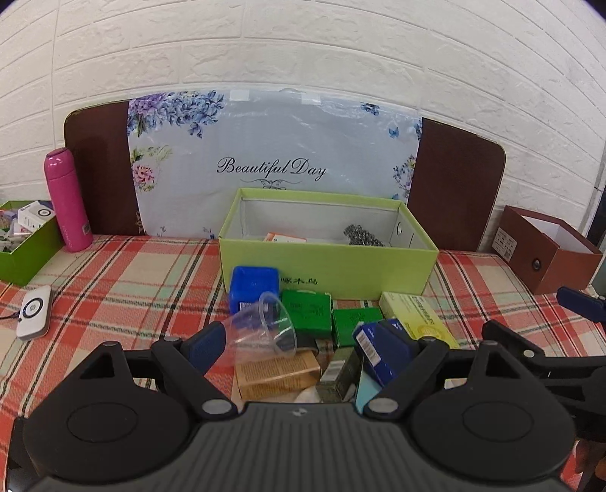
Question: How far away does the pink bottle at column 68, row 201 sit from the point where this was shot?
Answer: approximately 0.373 m

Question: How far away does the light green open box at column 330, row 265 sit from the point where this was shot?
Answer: approximately 0.341 m

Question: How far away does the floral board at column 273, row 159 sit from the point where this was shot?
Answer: approximately 0.424 m

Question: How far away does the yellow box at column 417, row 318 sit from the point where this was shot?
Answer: approximately 0.316 m

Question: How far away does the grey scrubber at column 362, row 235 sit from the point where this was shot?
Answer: approximately 0.464 m

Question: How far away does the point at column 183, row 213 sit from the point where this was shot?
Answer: approximately 0.467 m

